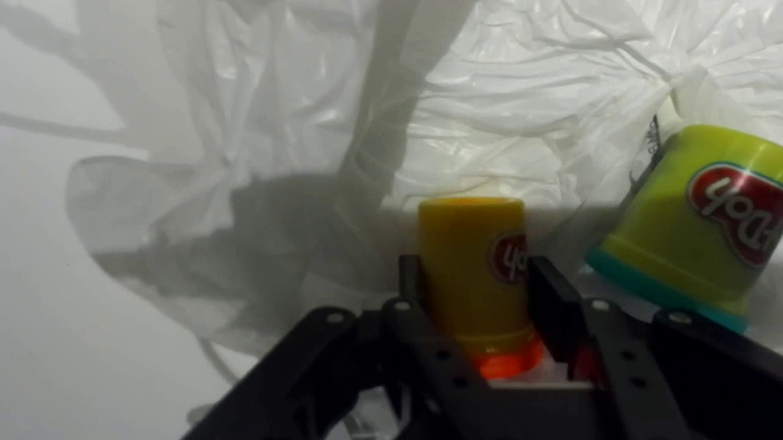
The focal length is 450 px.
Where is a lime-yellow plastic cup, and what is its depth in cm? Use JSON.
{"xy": [703, 214], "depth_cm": 13.7}
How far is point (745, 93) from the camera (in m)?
0.153
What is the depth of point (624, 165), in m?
0.163
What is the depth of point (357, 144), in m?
0.176
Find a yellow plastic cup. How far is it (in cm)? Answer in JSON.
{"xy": [474, 275], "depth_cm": 14.6}
